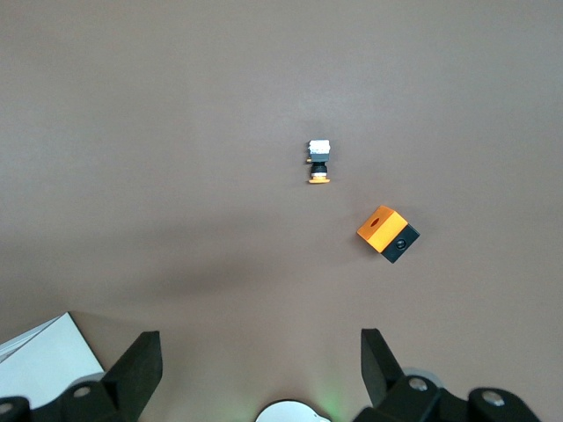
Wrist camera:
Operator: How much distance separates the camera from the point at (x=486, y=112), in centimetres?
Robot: 63.2
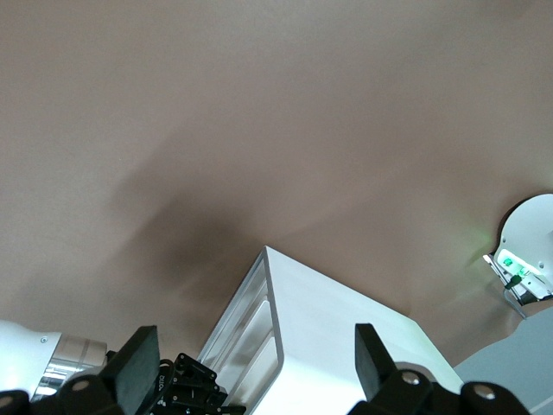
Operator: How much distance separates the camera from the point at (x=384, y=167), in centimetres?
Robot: 56.3
